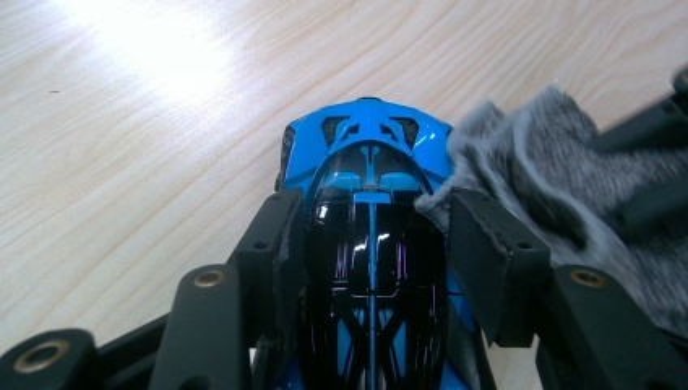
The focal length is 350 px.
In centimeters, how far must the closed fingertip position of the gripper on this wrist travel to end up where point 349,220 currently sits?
2.1

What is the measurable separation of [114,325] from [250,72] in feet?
0.431

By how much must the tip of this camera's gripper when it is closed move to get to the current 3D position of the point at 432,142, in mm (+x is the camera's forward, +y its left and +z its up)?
(10, -21, 26)

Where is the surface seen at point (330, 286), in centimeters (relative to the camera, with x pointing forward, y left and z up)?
(8.7, 0.3, -2.2)

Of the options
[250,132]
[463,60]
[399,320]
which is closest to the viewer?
[399,320]

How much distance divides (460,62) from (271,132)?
10.9 centimetres

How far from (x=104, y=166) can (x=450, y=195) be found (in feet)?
0.484

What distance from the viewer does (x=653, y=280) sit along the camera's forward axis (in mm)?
100

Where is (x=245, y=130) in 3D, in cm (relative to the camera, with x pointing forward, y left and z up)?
(16.6, 4.7, 3.0)

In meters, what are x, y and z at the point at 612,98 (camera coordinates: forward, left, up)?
(0.179, -0.138, 0.050)

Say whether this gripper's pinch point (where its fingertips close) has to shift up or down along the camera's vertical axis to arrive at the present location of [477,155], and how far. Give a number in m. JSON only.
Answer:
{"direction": "up", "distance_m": 0.020}

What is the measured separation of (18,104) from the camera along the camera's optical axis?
173mm

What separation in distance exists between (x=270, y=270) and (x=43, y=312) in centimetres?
11.2

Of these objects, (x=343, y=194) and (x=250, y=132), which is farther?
(x=250, y=132)

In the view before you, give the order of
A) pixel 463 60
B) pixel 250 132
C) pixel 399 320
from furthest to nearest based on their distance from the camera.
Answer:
1. pixel 463 60
2. pixel 250 132
3. pixel 399 320

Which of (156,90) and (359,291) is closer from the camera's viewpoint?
(359,291)

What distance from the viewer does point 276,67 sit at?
0.617 feet

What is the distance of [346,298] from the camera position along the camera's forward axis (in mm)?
85

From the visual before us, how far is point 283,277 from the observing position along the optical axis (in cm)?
7.1

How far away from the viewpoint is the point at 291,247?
79mm

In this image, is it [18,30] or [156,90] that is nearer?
[156,90]

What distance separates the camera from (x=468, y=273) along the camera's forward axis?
0.268 feet

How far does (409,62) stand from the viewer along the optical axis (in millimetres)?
191

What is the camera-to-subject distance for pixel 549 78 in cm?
18.6

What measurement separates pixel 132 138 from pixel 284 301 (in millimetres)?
134

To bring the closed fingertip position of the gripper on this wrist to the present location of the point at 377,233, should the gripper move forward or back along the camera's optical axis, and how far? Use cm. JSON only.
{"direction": "back", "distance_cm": 2.2}

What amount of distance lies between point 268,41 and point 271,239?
0.532ft
